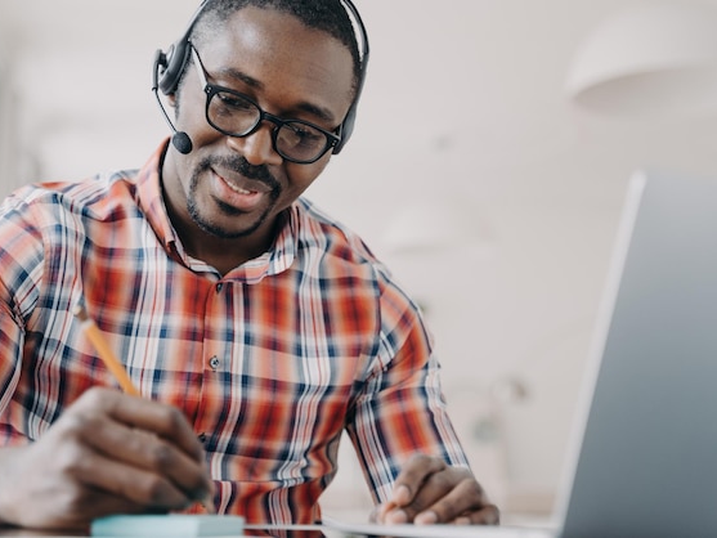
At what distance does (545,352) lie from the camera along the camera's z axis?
23.3 feet

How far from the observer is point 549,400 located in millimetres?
7095

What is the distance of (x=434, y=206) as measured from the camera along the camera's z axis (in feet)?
13.5

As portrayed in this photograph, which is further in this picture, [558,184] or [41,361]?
[558,184]

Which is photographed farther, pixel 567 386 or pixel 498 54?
pixel 567 386

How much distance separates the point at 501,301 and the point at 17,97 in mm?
4041

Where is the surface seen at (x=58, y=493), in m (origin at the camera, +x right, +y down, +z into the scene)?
(-0.20, 0.15, 0.59)

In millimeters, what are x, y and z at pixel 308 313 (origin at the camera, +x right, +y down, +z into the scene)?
(-68, 60, 1205)

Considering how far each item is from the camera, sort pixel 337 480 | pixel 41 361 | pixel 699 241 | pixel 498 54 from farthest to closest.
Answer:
pixel 337 480
pixel 498 54
pixel 41 361
pixel 699 241

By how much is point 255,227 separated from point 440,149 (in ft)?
15.4

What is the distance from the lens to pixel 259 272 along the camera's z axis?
1168mm

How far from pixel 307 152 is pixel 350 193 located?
5634 mm

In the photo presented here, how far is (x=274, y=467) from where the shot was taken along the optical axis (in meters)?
1.11

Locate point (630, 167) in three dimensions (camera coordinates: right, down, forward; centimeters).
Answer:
(185, -69, 610)

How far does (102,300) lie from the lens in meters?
1.08

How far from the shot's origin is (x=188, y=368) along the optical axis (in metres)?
1.08

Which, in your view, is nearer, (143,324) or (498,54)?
(143,324)

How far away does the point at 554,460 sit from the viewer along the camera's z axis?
6.95 metres

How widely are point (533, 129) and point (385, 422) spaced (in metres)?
4.43

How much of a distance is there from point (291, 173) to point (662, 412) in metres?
0.68

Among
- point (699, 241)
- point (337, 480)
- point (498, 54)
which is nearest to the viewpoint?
point (699, 241)

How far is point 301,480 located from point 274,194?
368mm

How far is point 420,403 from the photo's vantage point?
1189mm
